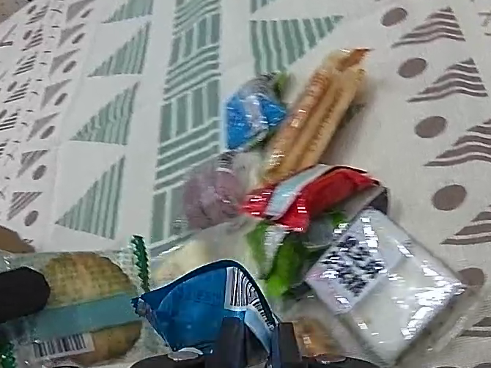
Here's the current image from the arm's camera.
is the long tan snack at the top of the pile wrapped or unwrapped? wrapped in clear plastic
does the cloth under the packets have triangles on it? yes, the cloth has striped triangles printed on it.
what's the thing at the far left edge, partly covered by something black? it's a clear packet with a light brown, bread-like snack inside.
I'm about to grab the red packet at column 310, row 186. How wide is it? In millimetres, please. Approximately 22 mm.
